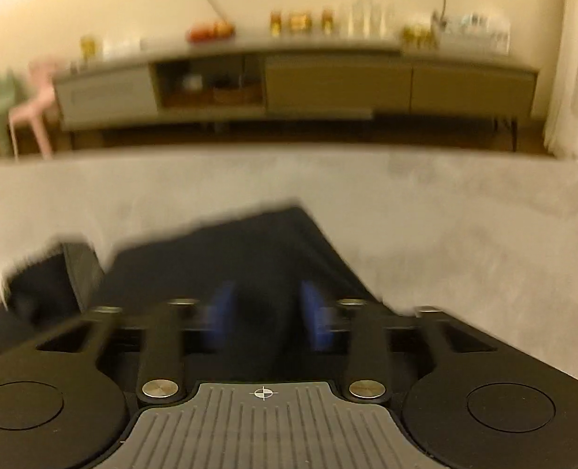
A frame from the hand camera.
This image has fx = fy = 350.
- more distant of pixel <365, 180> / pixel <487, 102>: Pixel <487, 102>
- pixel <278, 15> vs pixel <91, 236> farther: Pixel <278, 15>
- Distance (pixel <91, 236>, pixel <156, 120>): 1.34 m
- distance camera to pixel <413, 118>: 1.54 m
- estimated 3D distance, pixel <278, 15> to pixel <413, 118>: 0.82 m
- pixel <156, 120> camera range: 1.54 m
